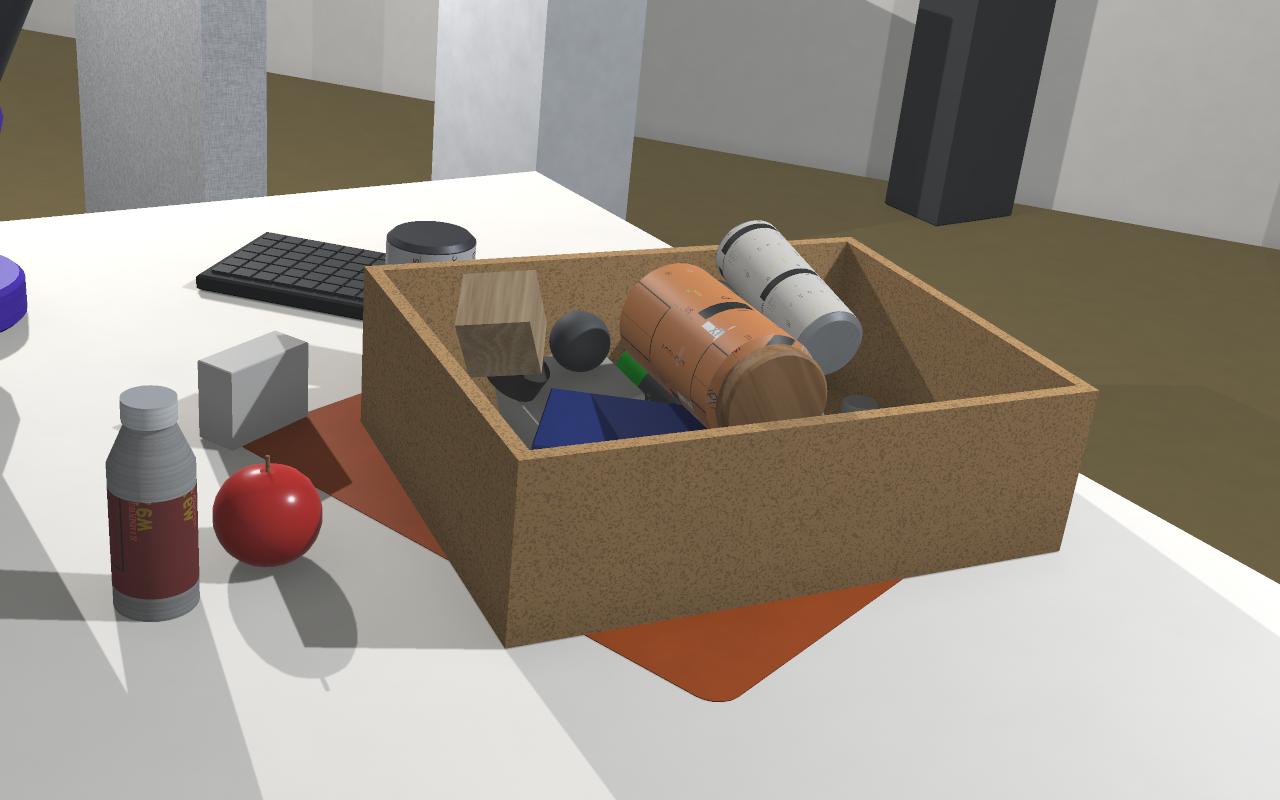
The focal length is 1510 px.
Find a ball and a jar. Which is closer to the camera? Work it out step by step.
Ball: at (579, 341), depth: about 103.5 cm
Jar: at (718, 351), depth: about 91.3 cm
Comparison: 91.3 < 103.5
Closer: jar
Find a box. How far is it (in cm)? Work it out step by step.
Position in the image: (252, 389)
Edges: (199, 411), (307, 369)
Span in pixels = sqrt((307 - 199)^2 + (411 - 369)^2) = 116 px
Physical span: about 8.1 cm
Depth = focal length * physical span / span in pixels = 1510 * 8.1 / 116 = 105.4 cm
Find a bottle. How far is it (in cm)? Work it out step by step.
Position in the image: (152, 509)
Edges: (148, 385), (156, 621)
Span in pixels = sqrt((156 - 148)^2 + (621 - 385)^2) = 236 px
Physical span: about 13.4 cm
Depth = focal length * physical span / span in pixels = 1510 * 13.4 / 236 = 85.7 cm
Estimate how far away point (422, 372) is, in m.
0.95
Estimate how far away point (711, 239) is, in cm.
371.9
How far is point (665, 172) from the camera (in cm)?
421.3
